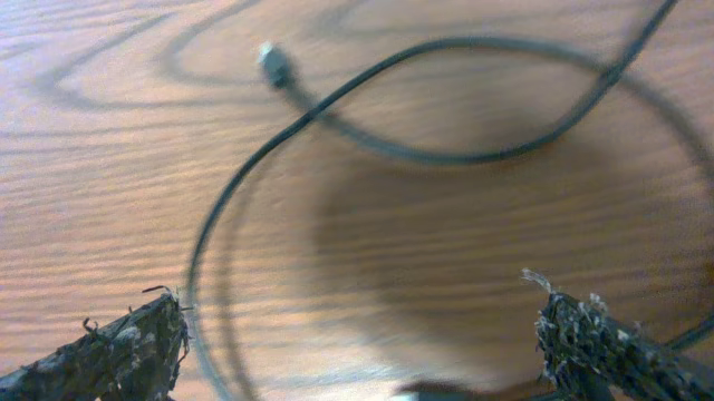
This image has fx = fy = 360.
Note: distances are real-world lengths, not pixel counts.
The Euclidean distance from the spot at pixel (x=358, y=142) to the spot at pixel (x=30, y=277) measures 202 mm.
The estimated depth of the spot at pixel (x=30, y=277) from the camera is 204 mm.
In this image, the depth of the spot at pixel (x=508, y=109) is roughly 184 mm.
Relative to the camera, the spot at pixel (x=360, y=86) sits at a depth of 204 mm.
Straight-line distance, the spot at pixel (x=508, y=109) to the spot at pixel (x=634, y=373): 147 mm.
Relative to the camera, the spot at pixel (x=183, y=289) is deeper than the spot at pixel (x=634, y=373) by 123 mm.
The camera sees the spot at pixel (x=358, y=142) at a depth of 193 mm.
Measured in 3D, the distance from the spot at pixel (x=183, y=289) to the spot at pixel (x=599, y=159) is 214 mm.
